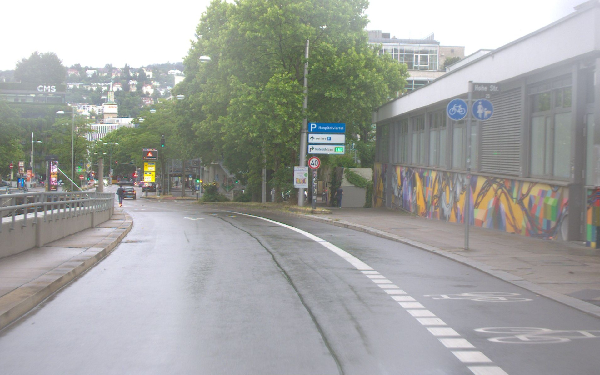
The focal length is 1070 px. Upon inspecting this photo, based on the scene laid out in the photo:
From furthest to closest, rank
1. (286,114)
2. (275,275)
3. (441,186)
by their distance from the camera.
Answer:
(286,114)
(441,186)
(275,275)

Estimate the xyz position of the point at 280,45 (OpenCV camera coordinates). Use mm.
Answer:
(-968, -7434, 57876)

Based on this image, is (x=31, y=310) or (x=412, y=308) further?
(x=412, y=308)

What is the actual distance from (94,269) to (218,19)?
54.9m

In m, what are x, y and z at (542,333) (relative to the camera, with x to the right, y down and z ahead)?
(2.39, 1.46, 10.51)

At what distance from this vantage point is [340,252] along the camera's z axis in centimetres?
2191

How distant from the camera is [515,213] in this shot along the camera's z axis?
28.7 m

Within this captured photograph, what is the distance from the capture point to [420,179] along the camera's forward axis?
50.4 meters

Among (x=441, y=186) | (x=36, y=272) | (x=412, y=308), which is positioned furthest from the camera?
(x=441, y=186)

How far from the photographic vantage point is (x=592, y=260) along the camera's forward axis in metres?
18.8

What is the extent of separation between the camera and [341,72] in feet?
187

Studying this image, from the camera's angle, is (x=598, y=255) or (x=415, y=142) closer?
(x=598, y=255)

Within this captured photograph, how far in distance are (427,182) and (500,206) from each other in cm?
1706

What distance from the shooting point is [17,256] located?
1764 cm

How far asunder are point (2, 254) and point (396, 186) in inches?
1861

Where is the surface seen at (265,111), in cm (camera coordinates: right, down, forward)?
(-168, -377, 5586)

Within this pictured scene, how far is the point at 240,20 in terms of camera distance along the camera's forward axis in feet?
197

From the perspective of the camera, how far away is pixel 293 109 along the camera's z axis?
2230 inches

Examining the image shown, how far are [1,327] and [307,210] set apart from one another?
44.2m

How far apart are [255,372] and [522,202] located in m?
20.3

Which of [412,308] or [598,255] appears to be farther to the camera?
[598,255]

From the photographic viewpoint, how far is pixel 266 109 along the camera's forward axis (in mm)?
55781

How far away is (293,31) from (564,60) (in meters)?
35.9
